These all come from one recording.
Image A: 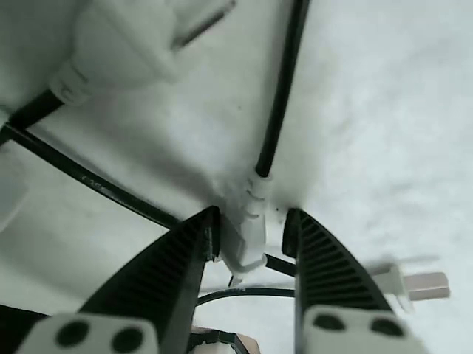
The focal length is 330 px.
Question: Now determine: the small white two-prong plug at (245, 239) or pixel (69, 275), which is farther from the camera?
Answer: pixel (69, 275)

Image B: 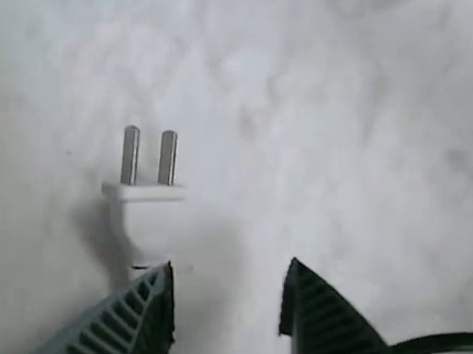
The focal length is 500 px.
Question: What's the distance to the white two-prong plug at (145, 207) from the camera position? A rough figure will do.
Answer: 122 mm

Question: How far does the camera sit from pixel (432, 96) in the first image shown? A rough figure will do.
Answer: 82 mm

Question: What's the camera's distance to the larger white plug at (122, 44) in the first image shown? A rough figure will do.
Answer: 73 mm

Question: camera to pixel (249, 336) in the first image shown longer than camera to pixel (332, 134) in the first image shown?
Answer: yes

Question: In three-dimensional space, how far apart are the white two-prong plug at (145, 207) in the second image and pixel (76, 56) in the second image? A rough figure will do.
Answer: 51 mm

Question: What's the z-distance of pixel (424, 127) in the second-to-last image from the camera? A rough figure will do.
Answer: 89 mm

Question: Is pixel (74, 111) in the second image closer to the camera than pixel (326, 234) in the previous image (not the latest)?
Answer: no

